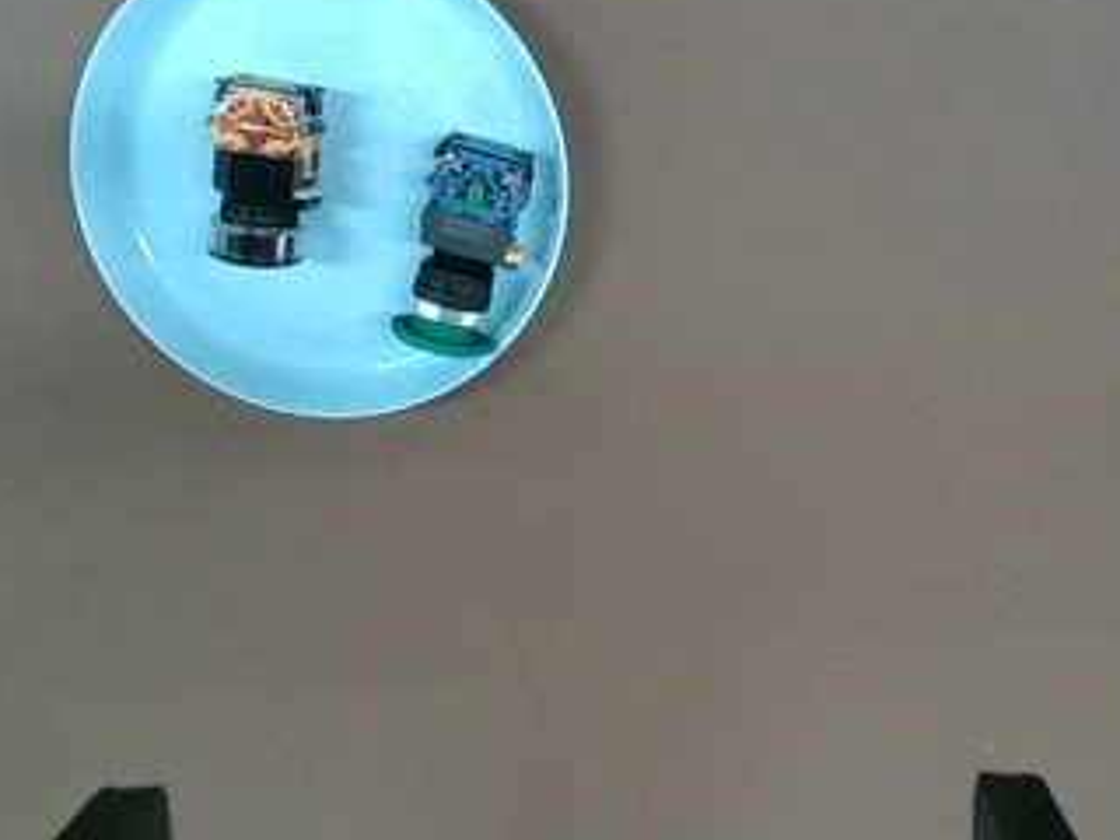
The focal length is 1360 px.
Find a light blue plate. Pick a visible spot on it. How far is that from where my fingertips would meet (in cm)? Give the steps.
Where the fingertips would meet: at (584, 811), depth ≈ 16.4 cm
Light blue plate: at (351, 12), depth ≈ 49.7 cm
Forward = object depth − fingertip depth = 49.7 − 16.4 = 33.3 cm
Right of the fingertips ≈ -10.6 cm
Down from the fingertips ≈ -16.7 cm
Distance = √(forward² + right² + down²) = √(33.3² + (-10.6)² + (-16.7)²) = 38.7 cm
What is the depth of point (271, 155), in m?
0.483
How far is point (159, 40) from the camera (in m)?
0.499
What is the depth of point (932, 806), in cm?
58.1
